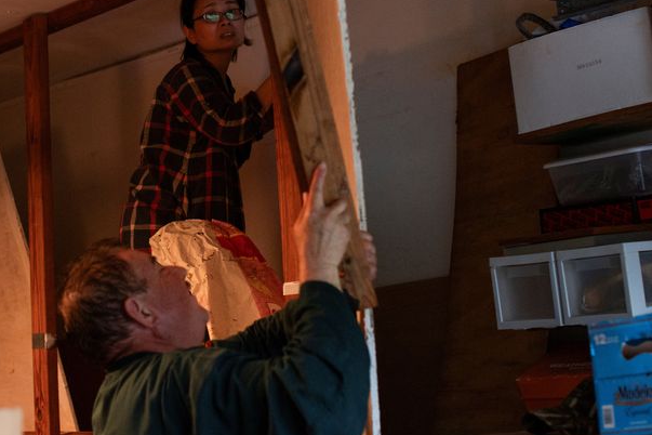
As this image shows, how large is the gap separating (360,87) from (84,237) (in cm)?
201

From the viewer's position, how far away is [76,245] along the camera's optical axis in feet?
18.8

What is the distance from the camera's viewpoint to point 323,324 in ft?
6.13

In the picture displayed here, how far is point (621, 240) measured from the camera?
3.05 meters

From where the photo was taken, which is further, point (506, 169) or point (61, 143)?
point (61, 143)

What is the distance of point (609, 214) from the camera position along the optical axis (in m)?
3.24

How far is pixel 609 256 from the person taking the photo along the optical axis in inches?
118

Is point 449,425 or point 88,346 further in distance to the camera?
point 449,425

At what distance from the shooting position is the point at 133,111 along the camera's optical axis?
5.39 metres

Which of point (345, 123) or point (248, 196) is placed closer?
point (345, 123)

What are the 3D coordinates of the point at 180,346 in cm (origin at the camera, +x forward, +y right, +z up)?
(231, -31, -28)

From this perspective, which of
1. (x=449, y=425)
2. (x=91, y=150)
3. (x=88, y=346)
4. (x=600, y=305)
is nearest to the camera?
(x=88, y=346)

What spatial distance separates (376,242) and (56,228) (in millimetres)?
2283

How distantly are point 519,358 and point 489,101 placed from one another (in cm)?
93

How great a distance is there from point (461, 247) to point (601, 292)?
94 cm

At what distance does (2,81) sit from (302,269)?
4149 mm

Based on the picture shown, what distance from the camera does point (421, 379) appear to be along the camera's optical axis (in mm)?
4115

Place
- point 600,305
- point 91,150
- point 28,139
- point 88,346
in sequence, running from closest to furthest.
point 88,346 → point 600,305 → point 28,139 → point 91,150

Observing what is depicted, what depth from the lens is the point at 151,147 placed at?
13.9 ft

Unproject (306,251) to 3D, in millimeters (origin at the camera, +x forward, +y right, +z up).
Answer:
(1949, -35, -61)

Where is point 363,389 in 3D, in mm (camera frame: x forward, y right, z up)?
(1874, 66, -297)

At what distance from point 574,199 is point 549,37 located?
0.51 metres

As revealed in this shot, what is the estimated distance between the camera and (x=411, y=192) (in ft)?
13.9
